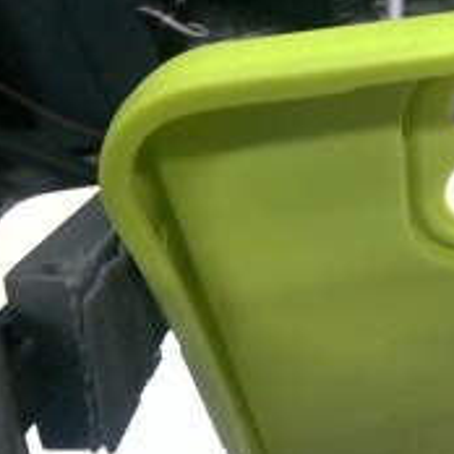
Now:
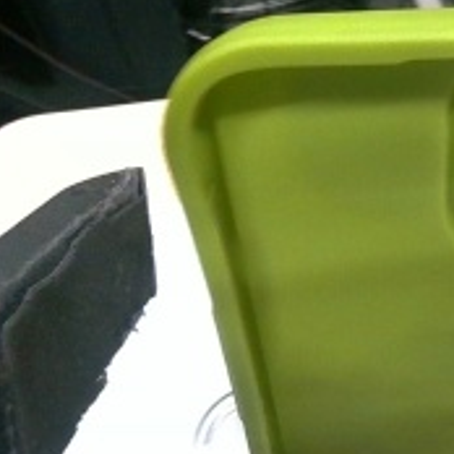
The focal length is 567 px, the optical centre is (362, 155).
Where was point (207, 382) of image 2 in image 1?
[199, 422]
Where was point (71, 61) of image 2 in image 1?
[53, 105]
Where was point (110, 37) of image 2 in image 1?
[91, 81]
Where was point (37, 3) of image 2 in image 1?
[19, 52]
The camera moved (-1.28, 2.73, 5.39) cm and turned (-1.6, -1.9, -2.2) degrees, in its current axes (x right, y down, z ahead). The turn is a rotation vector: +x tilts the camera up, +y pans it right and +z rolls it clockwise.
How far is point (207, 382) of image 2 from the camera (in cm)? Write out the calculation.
Match in image 1: (199, 422)
Lens distortion: small
With the camera's turn undone = (199, 422) rotated by (1.6, 1.9, 2.2) degrees = (211, 395)
Shift in y = 395 - 382 = 13 px
Pixels from centre = 395 - 155 = 240 px
Depth = (focal length * move down - pixels from centre * move ahead) / shift = (567 * 2.73 - 240 * 5.39) / 13 = (1547.91 - 1293.6) / 13 = 254.31 / 13 = 19.6 cm
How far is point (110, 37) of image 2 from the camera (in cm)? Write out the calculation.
Match in image 1: (91, 81)
Lens distortion: small
With the camera's turn undone = (91, 81) rotated by (1.6, 1.9, 2.2) degrees = (116, 56)
Shift in y = 56 - 37 = 19 px
Pixels from centre = 56 - 155 = -99 px
Depth = (focal length * move down - pixels from centre * move ahead) / shift = (567 * 2.73 - (-99) * 5.39) / 19 = (1547.91 - (-533.61)) / 19 = 2081.52 / 19 = 109.6 cm
